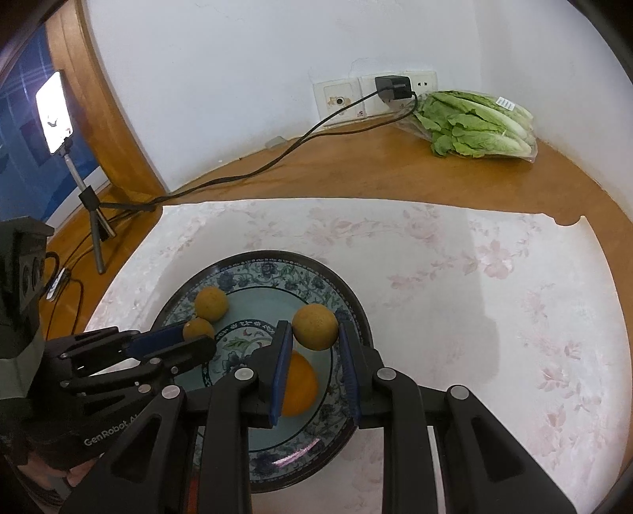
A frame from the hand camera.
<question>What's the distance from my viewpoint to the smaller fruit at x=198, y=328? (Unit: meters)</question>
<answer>0.153 meters</answer>
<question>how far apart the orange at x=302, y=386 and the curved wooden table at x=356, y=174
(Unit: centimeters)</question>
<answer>24.9 centimeters</answer>
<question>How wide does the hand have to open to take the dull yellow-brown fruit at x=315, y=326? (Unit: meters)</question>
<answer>0.023 meters</answer>
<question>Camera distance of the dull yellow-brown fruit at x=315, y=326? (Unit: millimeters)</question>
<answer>115 millimeters</answer>
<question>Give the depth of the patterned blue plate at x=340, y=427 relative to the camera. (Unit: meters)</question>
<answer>0.106 meters</answer>
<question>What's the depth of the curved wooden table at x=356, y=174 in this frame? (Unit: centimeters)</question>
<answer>28.3 centimeters</answer>
